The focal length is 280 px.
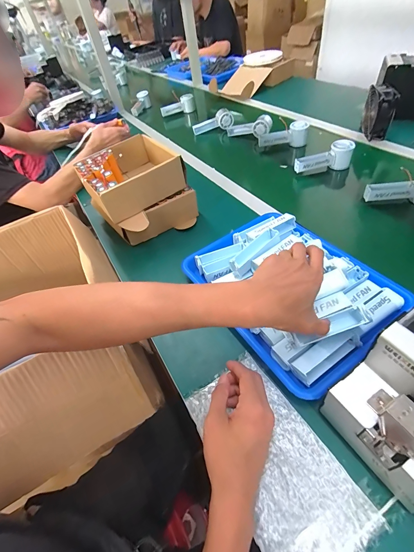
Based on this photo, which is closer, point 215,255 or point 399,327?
point 399,327

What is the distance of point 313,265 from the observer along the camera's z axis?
35.8 centimetres

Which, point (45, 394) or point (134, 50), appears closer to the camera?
point (45, 394)

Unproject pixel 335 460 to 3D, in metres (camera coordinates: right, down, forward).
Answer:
(0.151, 0.216, 0.322)

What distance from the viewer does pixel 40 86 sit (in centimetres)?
147.8

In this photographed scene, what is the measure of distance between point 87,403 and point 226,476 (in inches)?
8.45

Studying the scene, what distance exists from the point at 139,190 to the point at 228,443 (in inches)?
18.23

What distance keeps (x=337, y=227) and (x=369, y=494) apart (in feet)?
2.385

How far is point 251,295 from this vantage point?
0.309 metres

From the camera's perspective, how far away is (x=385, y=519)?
0.285 metres

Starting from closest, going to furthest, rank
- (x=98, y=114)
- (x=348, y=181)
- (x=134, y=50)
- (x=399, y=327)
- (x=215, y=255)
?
(x=399, y=327) → (x=215, y=255) → (x=348, y=181) → (x=98, y=114) → (x=134, y=50)

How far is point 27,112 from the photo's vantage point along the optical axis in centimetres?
144.8

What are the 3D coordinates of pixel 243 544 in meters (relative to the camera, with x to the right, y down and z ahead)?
(0.036, 0.264, 0.271)

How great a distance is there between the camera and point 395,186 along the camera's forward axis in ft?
1.943

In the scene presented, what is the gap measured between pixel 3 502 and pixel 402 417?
0.497 metres

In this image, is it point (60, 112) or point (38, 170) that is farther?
point (38, 170)

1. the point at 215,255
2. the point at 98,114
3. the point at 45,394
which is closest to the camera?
the point at 45,394

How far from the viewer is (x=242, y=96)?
1.171 m

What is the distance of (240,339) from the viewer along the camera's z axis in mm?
436

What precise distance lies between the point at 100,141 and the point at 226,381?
867mm

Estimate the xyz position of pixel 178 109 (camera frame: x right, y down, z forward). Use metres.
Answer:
(-0.124, -0.717, 1.182)

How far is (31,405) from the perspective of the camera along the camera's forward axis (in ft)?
1.174

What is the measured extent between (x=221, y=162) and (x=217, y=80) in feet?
1.847
